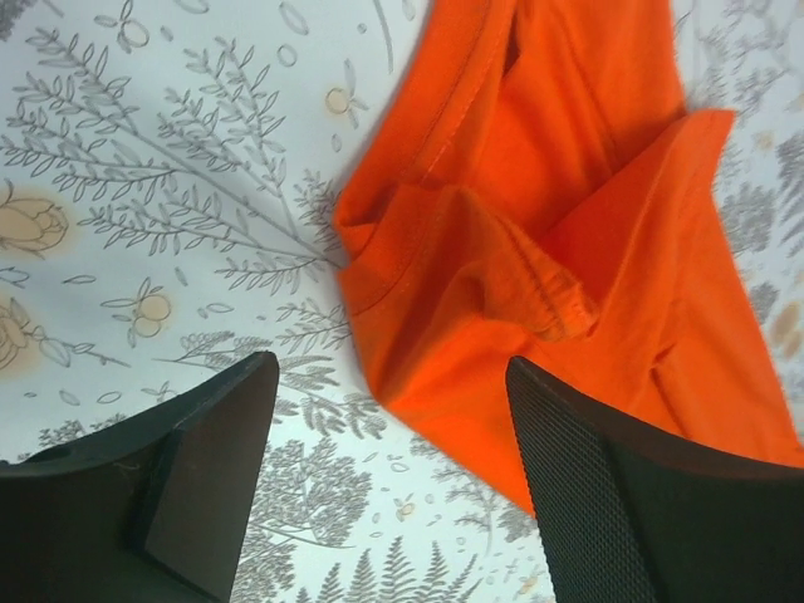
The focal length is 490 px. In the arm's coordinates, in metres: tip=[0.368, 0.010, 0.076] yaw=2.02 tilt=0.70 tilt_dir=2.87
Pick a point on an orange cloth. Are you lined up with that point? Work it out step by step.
Orange cloth: pixel (525, 210)
Going straight down, the gripper lands at: (315, 302)
Error right in the image ≈ 0.096 m
Error up in the image ≈ 0.031 m
Image right, in the arm's axes = (cos(yaw), sin(yaw)) = (cos(2.02), sin(2.02)) = (-0.434, 0.901)
Image up, in the arm's axes = (-sin(yaw), cos(yaw)) = (-0.901, -0.434)
Move = error right * image right + error up * image up = 0.096 * (-0.434, 0.901) + 0.031 * (-0.901, -0.434) = (-0.070, 0.073) m
New position = tip + move = (0.368, 0.010) + (-0.070, 0.073) = (0.298, 0.083) m
Distance to move = sqrt((-0.070)^2 + 0.073^2) = 0.101 m
Lined up (within 0.02 m)? 0.101 >= 0.02, so no
